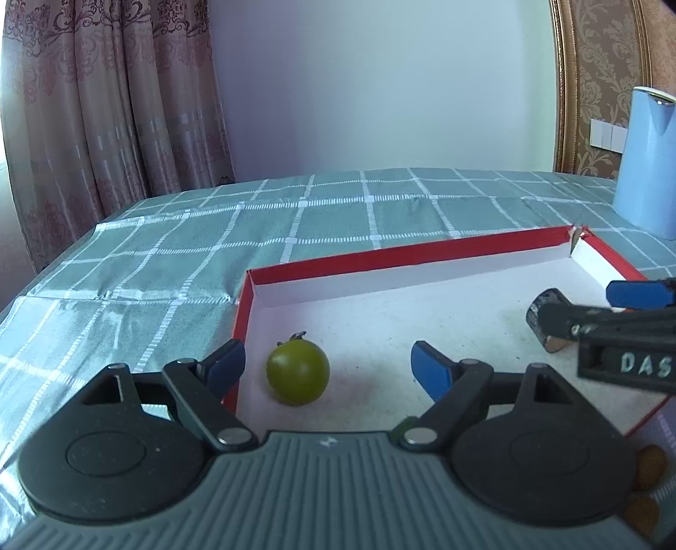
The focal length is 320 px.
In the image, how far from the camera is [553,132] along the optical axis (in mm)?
805

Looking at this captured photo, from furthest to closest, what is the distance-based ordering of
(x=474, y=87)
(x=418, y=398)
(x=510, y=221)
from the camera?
(x=474, y=87) > (x=510, y=221) > (x=418, y=398)

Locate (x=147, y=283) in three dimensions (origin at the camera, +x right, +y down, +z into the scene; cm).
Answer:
(-19.8, 1.0, 28.7)

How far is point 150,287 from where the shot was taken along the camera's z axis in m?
0.28

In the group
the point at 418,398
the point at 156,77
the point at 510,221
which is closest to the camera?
the point at 418,398

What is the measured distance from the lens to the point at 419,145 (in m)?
1.00

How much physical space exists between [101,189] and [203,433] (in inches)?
35.06

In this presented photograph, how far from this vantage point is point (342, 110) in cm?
100.0

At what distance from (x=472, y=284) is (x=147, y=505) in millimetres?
256

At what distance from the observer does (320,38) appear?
866mm

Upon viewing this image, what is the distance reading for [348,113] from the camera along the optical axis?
1.00 metres

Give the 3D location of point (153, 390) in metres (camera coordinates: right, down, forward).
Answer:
(-0.060, 0.038, 0.086)

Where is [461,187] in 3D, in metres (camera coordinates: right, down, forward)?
(0.198, -0.138, 0.466)

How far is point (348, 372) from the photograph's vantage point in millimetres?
185

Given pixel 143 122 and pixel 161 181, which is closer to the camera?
pixel 143 122

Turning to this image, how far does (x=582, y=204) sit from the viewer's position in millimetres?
397

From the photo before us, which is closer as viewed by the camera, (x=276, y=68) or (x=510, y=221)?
(x=510, y=221)

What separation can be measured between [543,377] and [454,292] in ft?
0.54

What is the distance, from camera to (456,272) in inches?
9.98

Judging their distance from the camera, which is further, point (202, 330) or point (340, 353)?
point (202, 330)

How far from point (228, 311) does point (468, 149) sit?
3.268 ft

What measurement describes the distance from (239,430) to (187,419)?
19mm

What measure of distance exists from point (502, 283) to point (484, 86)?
0.91 m
